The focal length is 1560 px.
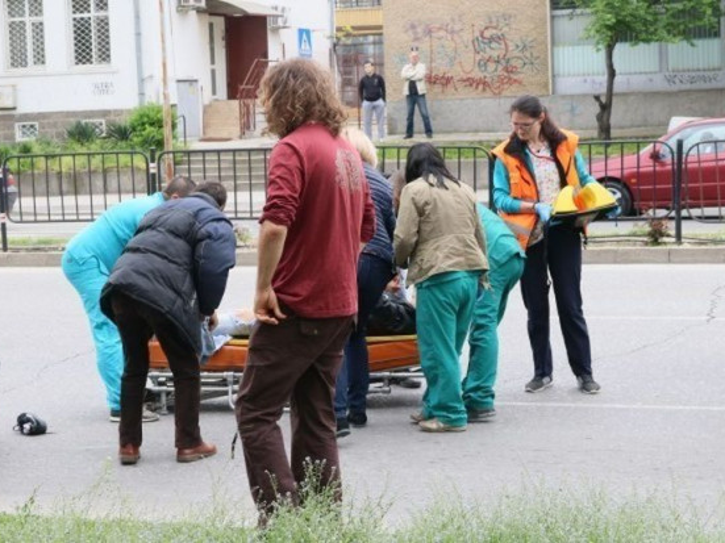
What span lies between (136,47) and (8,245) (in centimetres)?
1750

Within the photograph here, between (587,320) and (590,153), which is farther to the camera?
(590,153)

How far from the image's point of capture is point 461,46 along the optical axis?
1405 inches

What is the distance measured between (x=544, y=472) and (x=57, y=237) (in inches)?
517

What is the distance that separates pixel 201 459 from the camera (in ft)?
28.1

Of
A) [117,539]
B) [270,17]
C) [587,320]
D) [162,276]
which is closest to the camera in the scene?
[117,539]

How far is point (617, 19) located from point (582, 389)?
22.3 m

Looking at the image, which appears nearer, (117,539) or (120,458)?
(117,539)

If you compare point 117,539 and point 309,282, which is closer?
point 117,539

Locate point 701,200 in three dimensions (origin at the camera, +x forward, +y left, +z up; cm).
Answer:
(1870, -405, 85)

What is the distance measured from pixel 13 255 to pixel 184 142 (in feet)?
51.7

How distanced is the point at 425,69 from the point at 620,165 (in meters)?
15.3

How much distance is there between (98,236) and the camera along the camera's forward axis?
943cm

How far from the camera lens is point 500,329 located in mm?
12778

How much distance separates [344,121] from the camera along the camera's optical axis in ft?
21.5

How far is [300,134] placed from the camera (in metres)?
6.43

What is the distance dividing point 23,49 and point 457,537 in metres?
33.8

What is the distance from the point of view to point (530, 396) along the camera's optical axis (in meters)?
10.2

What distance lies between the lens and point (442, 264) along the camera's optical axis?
29.1 ft

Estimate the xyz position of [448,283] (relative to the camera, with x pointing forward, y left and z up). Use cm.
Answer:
(894, -49, -7)

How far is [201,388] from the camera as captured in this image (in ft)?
32.7

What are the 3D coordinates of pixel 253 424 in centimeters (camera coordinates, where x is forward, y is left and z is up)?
(643, 45, -63)

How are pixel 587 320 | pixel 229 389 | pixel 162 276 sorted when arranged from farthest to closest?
pixel 587 320 > pixel 229 389 > pixel 162 276
